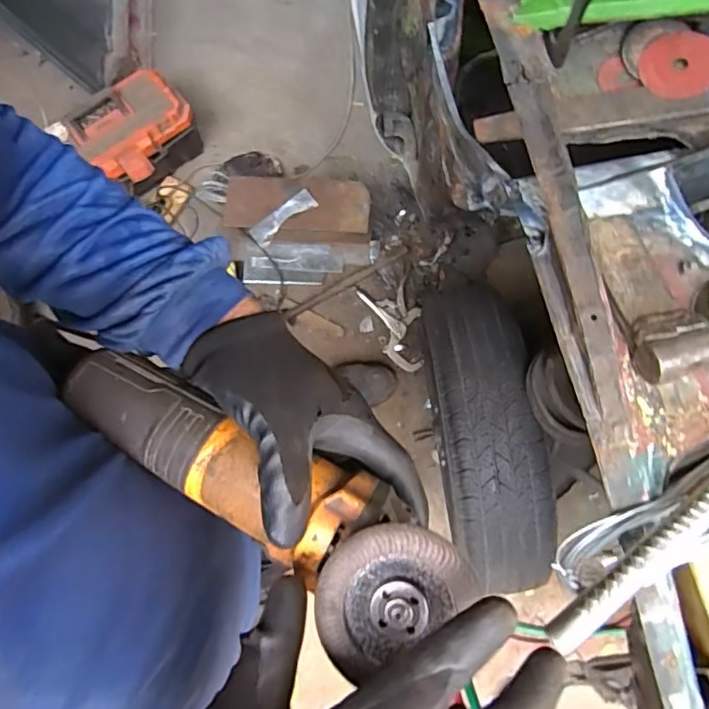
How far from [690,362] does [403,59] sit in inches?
23.07

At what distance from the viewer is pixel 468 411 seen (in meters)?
0.825

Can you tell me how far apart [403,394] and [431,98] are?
2.842ft

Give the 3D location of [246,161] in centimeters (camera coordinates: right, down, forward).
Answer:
(-30.3, -54.4, 153.1)

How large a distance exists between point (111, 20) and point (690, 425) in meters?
1.736

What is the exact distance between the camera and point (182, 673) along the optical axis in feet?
1.109

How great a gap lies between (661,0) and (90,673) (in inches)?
25.87

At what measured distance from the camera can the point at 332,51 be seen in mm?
1699

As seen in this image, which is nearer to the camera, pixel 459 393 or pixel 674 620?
pixel 674 620

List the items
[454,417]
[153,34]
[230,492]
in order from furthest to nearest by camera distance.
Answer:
[153,34] → [454,417] → [230,492]

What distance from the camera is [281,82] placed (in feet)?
5.438

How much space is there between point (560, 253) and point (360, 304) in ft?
3.287

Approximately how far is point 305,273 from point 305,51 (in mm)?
733

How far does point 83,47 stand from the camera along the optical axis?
1.380 meters

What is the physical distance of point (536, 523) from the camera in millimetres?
819

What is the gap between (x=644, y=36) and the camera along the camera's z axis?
1.929ft

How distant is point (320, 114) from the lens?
1.604 metres

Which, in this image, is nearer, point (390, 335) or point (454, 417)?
point (454, 417)

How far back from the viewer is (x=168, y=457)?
34.3 cm

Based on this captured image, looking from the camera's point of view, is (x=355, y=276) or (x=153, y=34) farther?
(x=153, y=34)

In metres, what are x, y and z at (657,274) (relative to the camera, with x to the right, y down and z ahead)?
(0.272, -0.074, 0.491)

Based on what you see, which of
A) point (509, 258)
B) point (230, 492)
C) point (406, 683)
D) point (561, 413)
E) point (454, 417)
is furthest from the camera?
point (509, 258)

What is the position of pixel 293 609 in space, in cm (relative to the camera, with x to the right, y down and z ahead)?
(-3.0, 12.5, 29.5)
